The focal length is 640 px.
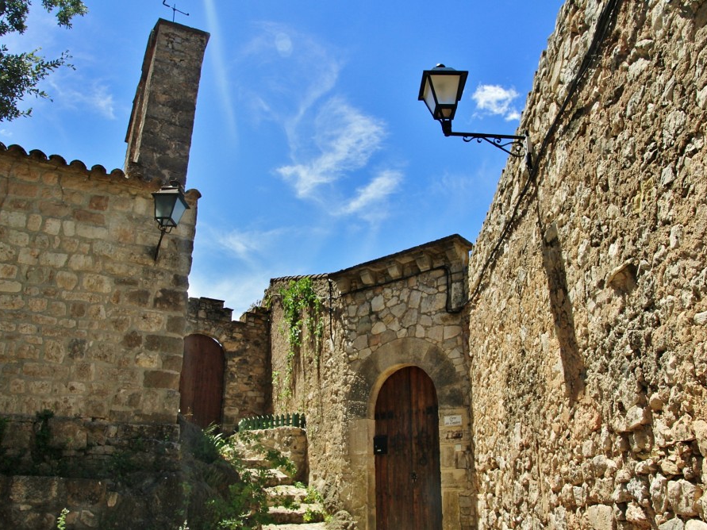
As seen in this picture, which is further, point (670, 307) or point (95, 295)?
point (95, 295)

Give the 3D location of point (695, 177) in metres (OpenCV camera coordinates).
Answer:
(1.43, -0.37, 2.68)

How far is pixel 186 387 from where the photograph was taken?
1322cm

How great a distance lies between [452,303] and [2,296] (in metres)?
4.79

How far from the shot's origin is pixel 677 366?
279 cm

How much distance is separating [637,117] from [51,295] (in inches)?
214

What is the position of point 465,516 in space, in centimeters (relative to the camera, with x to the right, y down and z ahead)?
(121, 273, 697)

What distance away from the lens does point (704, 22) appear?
2.68 metres

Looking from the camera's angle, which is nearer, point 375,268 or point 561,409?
point 561,409

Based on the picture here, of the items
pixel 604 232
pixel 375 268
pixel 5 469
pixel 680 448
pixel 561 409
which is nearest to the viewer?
pixel 680 448

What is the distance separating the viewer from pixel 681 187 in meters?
2.78

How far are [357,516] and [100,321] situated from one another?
3.89 metres

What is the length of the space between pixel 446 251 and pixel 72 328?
422 centimetres

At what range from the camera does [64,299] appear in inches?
249

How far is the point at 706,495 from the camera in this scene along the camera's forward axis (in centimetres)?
259

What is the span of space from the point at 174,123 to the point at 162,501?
4.42m

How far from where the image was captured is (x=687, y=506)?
2729 millimetres

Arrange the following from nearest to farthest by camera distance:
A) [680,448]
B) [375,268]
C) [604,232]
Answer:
[680,448]
[604,232]
[375,268]

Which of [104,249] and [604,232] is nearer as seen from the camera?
[604,232]

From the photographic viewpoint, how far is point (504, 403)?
5784mm

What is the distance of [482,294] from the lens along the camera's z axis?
685cm

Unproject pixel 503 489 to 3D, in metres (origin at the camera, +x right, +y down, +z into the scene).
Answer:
(1.36, 2.03, 5.82)

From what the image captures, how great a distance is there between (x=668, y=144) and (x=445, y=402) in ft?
16.8
